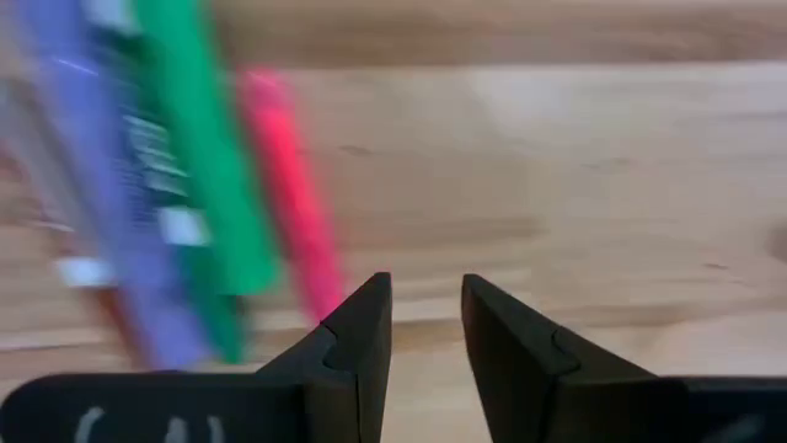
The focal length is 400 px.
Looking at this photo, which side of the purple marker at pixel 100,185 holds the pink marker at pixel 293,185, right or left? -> right
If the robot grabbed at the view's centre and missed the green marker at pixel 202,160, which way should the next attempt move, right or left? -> left
